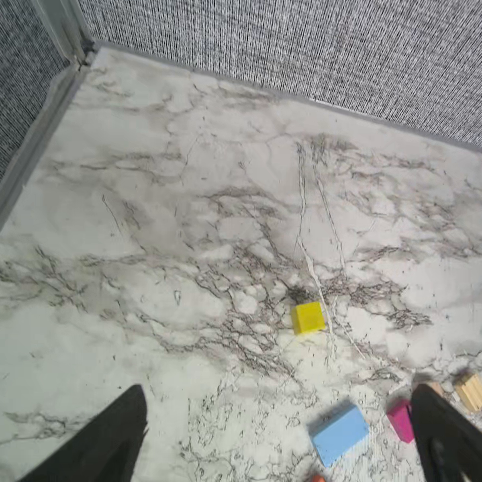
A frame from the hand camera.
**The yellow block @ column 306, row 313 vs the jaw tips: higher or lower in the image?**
higher

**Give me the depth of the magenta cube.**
30.9 cm

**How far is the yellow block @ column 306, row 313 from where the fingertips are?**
22.2 cm

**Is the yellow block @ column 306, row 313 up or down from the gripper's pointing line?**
down

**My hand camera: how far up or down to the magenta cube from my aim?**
down by 21.0 cm

